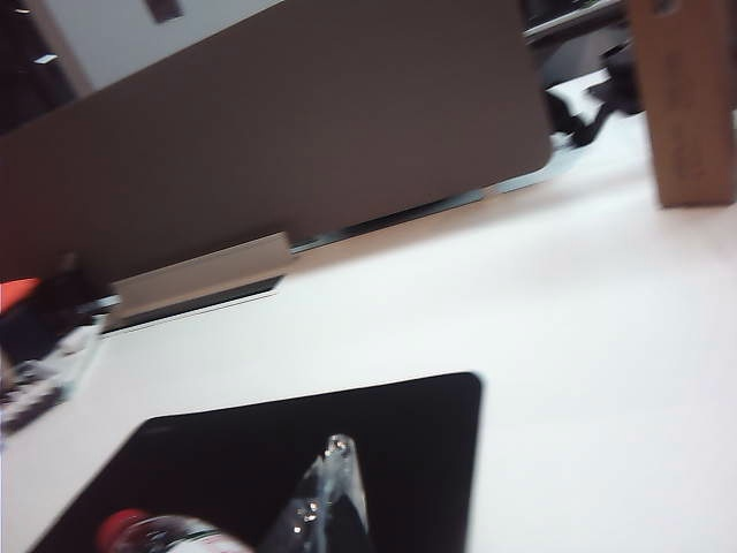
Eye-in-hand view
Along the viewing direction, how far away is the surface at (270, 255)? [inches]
Approx. 32.9 inches.
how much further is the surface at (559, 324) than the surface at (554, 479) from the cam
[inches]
Approx. 5.1 inches.
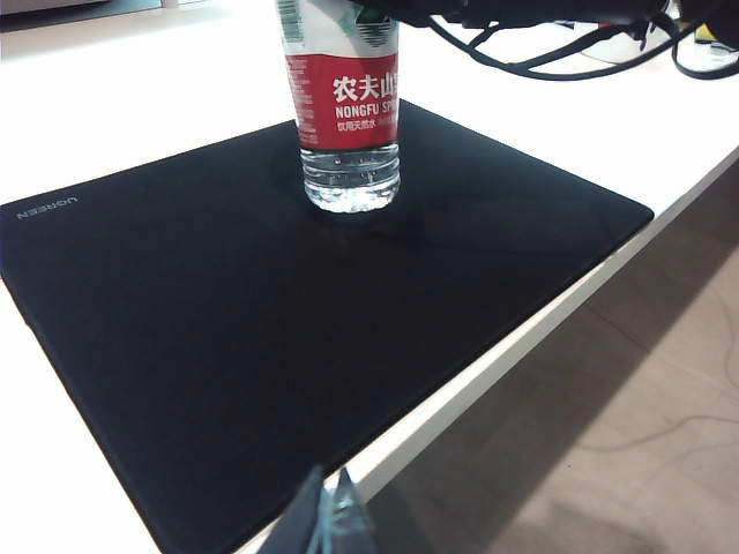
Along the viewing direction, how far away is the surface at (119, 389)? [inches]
Approx. 9.4 inches.
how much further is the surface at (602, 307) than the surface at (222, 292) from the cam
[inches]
Approx. 42.2 inches.
